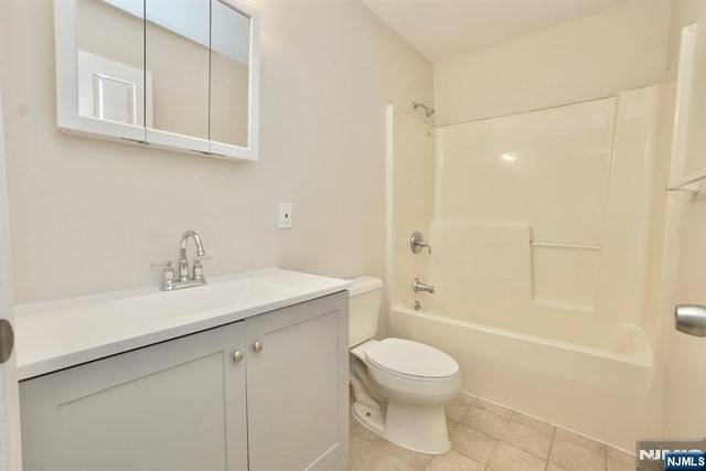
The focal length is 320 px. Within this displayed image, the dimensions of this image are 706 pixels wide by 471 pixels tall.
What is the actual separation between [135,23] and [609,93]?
2.55 m

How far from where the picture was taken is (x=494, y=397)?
185 centimetres

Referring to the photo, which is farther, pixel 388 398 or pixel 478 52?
pixel 478 52

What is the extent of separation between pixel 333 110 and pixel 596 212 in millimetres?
1778

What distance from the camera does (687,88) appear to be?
4.46 feet

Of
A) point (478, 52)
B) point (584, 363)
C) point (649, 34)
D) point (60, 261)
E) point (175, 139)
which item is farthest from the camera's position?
point (478, 52)

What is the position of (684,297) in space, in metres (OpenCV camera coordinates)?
(1.24, 0.23, 1.19)

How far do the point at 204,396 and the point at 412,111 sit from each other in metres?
2.26

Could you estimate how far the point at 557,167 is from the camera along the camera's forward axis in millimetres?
2172

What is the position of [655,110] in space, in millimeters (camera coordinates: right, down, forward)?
(1738, -715, 1823)

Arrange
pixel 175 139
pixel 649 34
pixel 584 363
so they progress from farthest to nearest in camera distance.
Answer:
pixel 649 34 > pixel 584 363 > pixel 175 139

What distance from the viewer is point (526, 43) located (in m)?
2.28

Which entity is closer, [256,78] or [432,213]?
[256,78]

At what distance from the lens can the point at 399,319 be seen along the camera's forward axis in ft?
6.90

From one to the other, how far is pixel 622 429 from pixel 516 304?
0.89 meters

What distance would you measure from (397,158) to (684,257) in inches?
59.6

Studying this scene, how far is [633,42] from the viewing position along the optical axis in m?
1.93

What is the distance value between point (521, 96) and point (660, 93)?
2.52 feet

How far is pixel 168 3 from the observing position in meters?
1.09

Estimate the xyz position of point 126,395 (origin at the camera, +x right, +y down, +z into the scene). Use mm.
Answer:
(-492, 347, 689)

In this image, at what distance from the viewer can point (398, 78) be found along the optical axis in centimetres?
225

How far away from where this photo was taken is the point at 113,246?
39.9 inches

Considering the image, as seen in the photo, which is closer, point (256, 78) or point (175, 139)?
point (175, 139)
